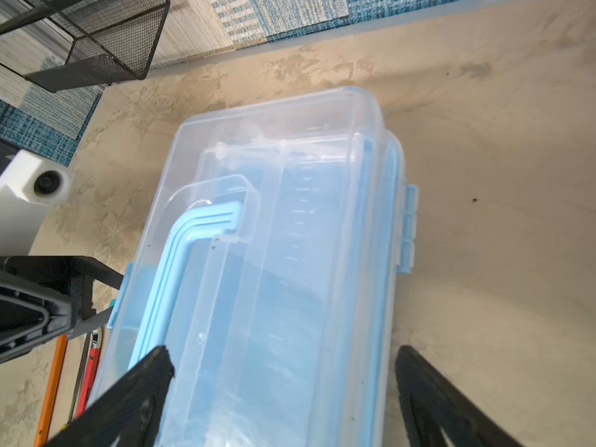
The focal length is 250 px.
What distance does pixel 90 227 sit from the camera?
42.0 centimetres

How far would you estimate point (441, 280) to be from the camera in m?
0.196

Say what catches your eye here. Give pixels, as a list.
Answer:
- blue handle (180, 263)

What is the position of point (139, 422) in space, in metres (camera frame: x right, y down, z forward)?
(-0.050, 0.059, 0.077)

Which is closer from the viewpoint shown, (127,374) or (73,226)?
(127,374)

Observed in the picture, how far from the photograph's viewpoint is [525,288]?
17.7 centimetres

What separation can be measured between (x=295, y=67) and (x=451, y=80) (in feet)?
0.601

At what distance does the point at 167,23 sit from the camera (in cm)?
41.5

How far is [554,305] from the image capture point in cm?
16.9

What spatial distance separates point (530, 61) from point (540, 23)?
0.119 feet

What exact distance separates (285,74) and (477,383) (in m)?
0.351

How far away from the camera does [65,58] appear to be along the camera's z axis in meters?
0.542

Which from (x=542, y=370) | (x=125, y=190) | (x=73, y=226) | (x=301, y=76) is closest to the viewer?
(x=542, y=370)

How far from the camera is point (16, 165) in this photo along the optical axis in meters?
0.164

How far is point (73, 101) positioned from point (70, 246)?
1.247 feet

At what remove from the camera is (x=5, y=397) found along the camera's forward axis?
0.381 meters

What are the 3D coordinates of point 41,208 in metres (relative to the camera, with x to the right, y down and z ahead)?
(-0.205, -0.011, 0.187)

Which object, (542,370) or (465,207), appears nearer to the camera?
(542,370)
